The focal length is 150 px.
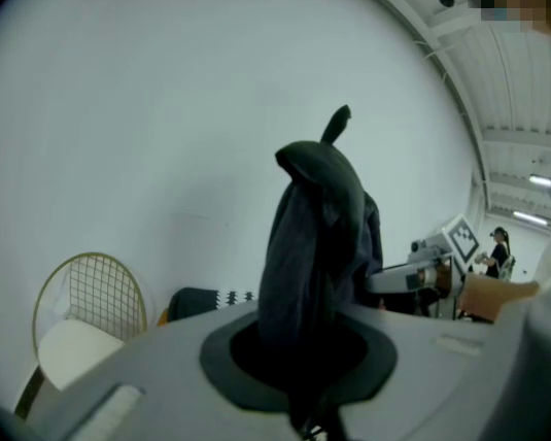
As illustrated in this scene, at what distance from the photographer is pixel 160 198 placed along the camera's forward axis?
0.512 meters

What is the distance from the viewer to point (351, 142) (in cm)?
59.4

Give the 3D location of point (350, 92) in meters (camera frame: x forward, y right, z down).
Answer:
(0.567, 0.350, -0.614)

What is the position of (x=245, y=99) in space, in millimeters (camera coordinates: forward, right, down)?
(518, -122, -476)

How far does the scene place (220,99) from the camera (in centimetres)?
49.2

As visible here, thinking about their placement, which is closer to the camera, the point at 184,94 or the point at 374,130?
the point at 184,94

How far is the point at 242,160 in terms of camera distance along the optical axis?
575 millimetres

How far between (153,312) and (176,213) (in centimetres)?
48.2

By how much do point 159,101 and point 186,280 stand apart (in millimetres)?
727

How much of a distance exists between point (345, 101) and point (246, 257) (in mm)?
843

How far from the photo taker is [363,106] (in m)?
0.586

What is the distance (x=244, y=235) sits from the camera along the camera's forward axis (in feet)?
2.123

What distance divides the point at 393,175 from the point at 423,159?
1.229ft

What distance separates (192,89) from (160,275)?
75.9 centimetres

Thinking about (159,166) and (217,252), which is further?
(217,252)

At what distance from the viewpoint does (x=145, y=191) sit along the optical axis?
48.6 cm

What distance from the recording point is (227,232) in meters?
0.623

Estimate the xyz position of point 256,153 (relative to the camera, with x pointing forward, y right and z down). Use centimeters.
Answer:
(58.3, -7.4, -26.6)

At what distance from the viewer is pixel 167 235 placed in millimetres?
549

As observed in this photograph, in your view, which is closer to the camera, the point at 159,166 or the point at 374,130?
the point at 159,166

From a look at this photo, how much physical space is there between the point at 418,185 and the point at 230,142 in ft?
3.686
